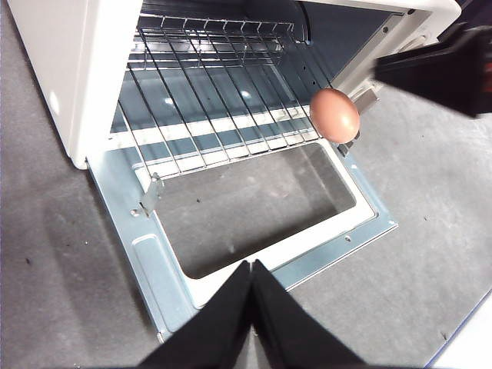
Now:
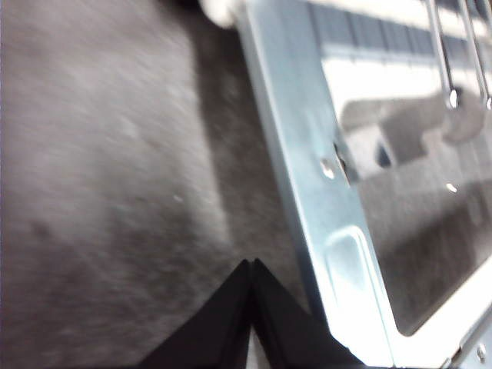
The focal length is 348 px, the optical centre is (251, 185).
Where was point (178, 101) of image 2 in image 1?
[83, 201]
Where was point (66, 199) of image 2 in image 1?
[35, 250]
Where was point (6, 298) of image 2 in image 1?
[16, 287]
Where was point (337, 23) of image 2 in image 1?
[152, 147]
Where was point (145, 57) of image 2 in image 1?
[65, 187]
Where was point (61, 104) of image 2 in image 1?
[30, 215]
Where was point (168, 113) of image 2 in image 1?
[78, 207]
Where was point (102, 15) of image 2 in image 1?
[44, 177]
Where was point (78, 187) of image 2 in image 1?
[40, 245]
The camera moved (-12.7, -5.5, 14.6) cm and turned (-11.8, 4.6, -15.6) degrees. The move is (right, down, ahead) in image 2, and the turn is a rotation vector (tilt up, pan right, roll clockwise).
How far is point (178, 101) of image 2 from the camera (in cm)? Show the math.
Same point in image 1: (83, 201)
Lens distortion: small
With the camera's turn undone = (83, 201) rotated by (11.8, -4.6, 15.6) degrees = (54, 75)
Shift in x = 54 - 178 = -124 px
Pixels from centre = 54 - 251 = -197 px
Depth = (focal length * move right - pixels from centre * move ahead) / shift = (348 * (-12.7) - (-197) * 14.6) / (-124) = (-4419.6 - (-2876.2)) / (-124) = -1543.4 / (-124) = 12.4 cm
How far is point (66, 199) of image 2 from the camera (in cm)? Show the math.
Same point in image 1: (35, 250)
Lens distortion: small
With the camera's turn undone = (35, 250) rotated by (11.8, -4.6, 15.6) degrees = (-6, 112)
Shift in y = 112 - 199 = -87 px
Pixels from centre = 112 - 185 = -73 px
Depth = (focal length * move down - pixels from centre * move ahead) / shift = (348 * (-5.5) - (-73) * 14.6) / (-87) = (-1914 - (-1065.8)) / (-87) = -848.2 / (-87) = 9.7 cm
